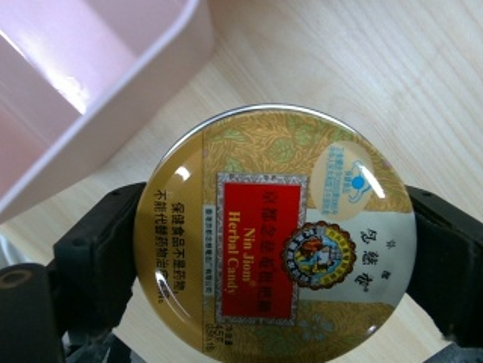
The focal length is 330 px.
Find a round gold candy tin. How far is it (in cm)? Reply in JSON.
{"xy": [275, 241], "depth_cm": 7.1}
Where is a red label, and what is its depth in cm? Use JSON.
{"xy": [260, 204], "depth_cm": 6.9}
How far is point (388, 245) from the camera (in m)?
0.071
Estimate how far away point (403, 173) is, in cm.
24.3
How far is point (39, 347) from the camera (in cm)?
4.4
